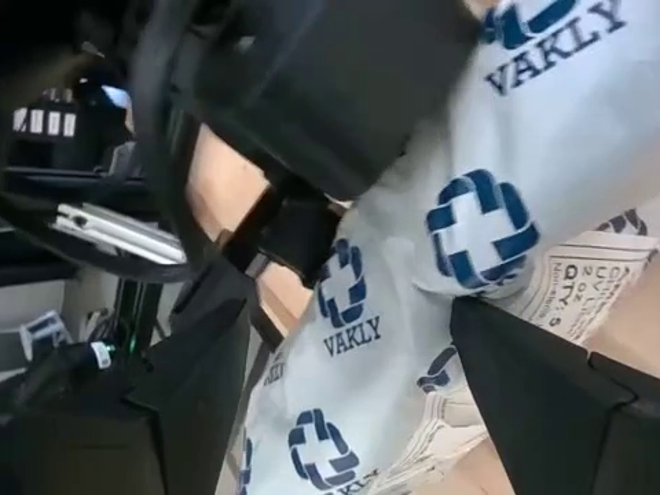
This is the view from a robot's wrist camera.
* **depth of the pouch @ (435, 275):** 10.1 cm.
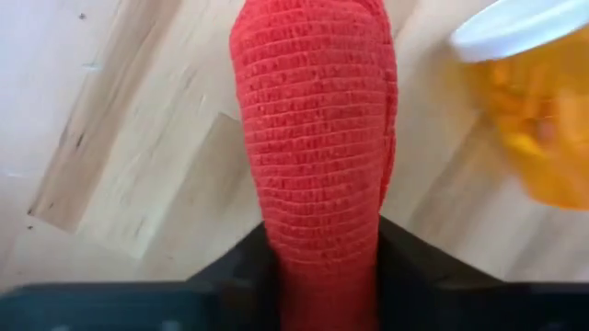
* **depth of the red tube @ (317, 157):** 6.6 cm.
